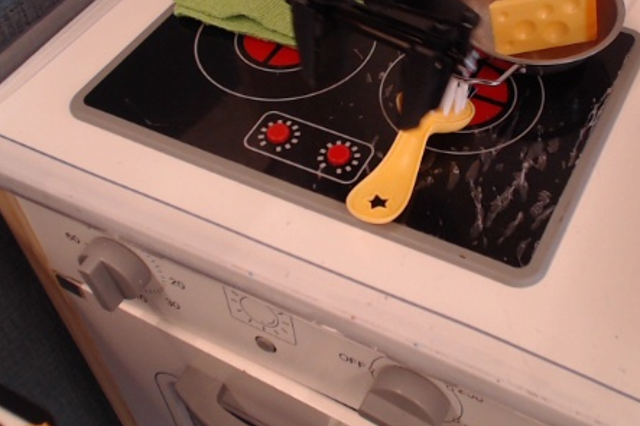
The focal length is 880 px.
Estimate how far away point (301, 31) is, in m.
0.42
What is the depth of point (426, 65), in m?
0.39
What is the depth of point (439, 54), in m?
0.39
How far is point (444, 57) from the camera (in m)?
0.39
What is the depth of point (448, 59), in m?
0.40
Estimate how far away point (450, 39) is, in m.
0.39
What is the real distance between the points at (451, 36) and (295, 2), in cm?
7.9
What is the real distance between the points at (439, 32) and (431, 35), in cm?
0.5
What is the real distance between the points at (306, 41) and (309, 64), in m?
0.01
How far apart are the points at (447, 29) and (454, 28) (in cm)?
0.4
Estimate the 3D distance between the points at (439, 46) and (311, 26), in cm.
6.9
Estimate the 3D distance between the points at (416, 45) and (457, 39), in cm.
1.9
